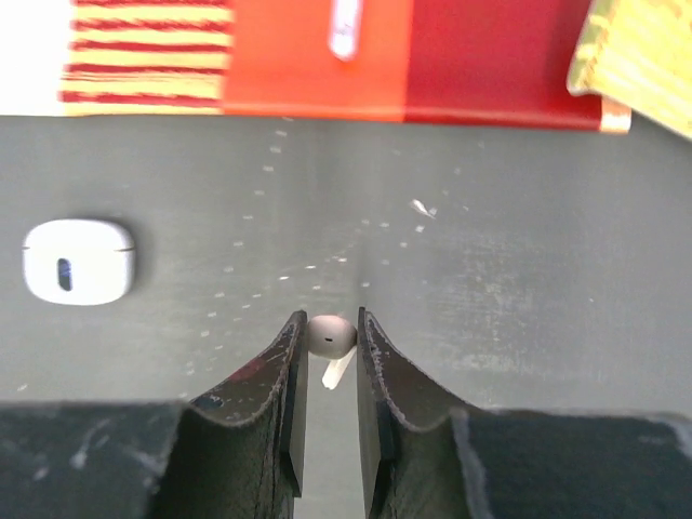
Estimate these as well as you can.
Camera distance of the point at 527,212? Roughly is fine. Answer: 21 cm
depth from camera for the point at 548,34
Roughly is fine. Answer: 20 cm
Which is the closer of the two, the point at 195,325 or the point at 556,55? Answer: The point at 556,55
Estimate depth: the point at 102,263. Roughly is fine. Answer: 22 cm
How far off is the point at 225,119 from whoever took this picture? Roughly is fine. Answer: 23 cm
In three-dimensional space, how far apart are the point at 195,325 and the point at 225,119? Roughly is fine. Answer: 11 cm
